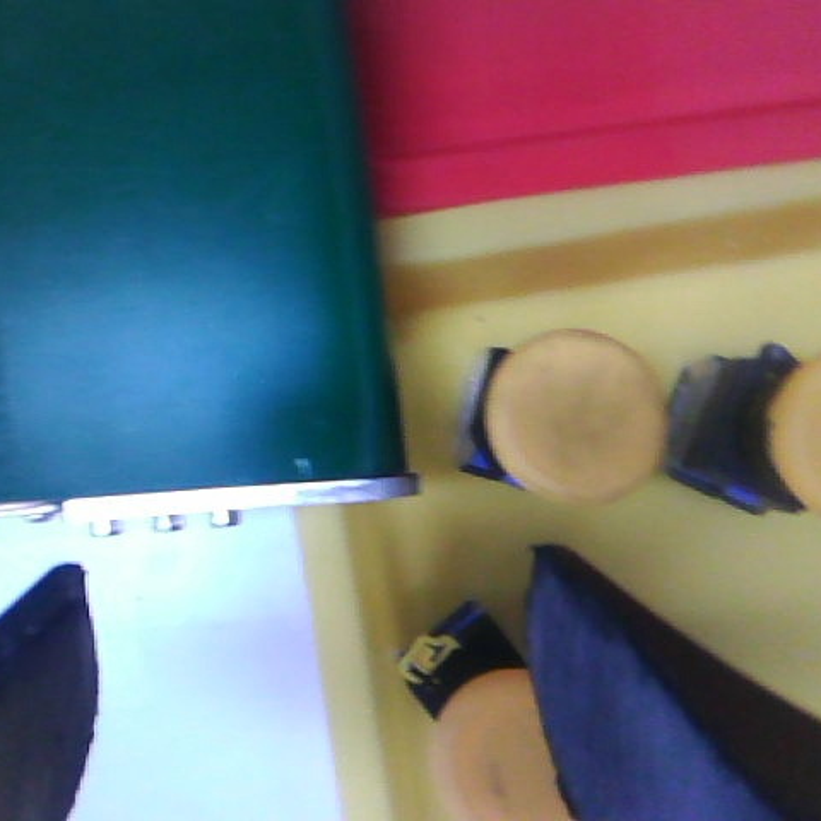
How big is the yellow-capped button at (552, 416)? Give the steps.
Physical span ~ 3.8 cm
Endpoints: (484, 416), (666, 416)
Apparent span = 666 - 484 = 182 px
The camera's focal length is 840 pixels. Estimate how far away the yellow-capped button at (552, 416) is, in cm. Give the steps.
Depth = focal length * physical span / apparent span = 840 * 3.8 / 182 = 17.5 cm
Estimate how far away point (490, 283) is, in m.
0.250
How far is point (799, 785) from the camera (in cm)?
6.2
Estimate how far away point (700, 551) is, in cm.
25.4
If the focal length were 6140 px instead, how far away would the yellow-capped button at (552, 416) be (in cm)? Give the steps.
Depth = focal length * physical span / apparent span = 6140 * 3.8 / 182 = 128.2 cm
